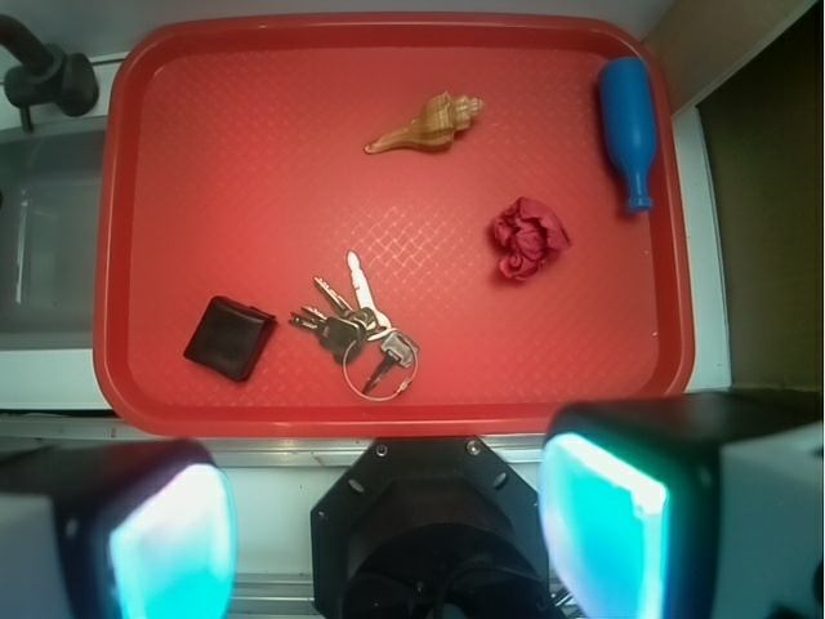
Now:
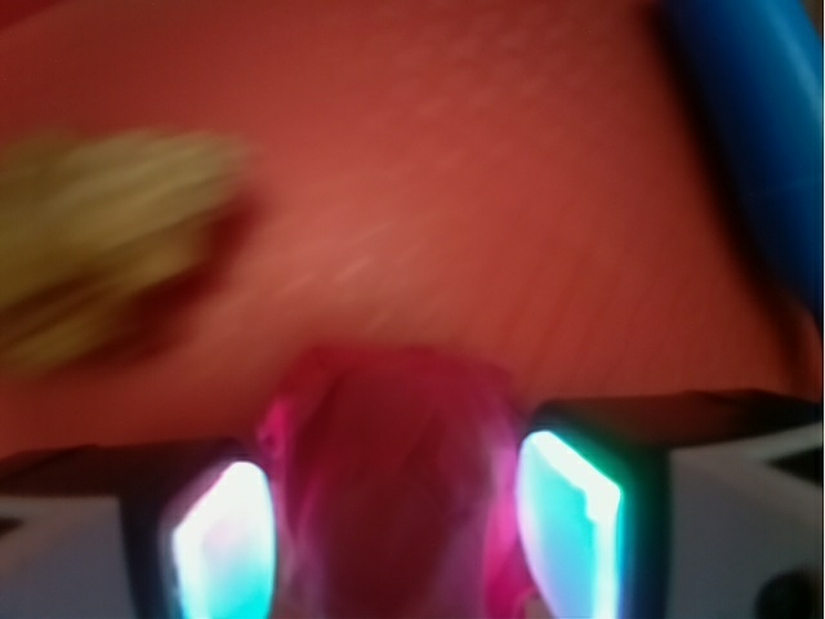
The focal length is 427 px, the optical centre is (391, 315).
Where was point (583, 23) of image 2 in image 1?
[557, 67]
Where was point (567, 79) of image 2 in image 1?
[547, 83]
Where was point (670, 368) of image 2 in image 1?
[565, 177]
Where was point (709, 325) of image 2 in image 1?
[583, 168]
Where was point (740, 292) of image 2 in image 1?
[599, 161]
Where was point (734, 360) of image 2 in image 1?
[592, 183]
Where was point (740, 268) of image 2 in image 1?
[601, 154]
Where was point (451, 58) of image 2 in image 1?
[511, 72]
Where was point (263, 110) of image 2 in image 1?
[454, 76]
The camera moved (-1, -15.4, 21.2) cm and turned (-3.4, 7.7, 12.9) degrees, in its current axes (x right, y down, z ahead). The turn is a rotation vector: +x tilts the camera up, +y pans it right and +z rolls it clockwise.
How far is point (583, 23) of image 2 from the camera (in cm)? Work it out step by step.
Match in image 1: (557, 67)
Lens distortion: too large to triangulate
Depth: about 10.0 cm
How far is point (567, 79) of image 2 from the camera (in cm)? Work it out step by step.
Match in image 1: (547, 83)
Lens distortion: too large to triangulate
Depth: about 9.9 cm
